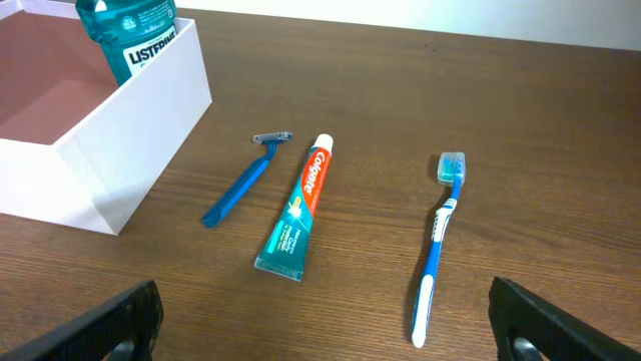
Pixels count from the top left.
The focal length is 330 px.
Approach-axis distance from fingertips to the blue razor at (270, 139), please. Answer in centimeters. Round it.
25
Approach-axis distance from fingertips to the blue toothbrush at (451, 176), please. Answer in centimeters. Round it.
20
Approach-axis distance from fingertips to the toothpaste tube at (281, 259), please. Answer in centimeters. Round it.
12
how much left or right till im lined up with the toothpaste tube at (281, 259)
Answer in centimeters. Round it. Positive means right.
-3
The blue toothbrush at (451, 176): left or right of the hand?
right
Where does the blue razor at (270, 139) sit laterally compared with the fingertips in centimeters? Round it. Use signs: + is right.
-5
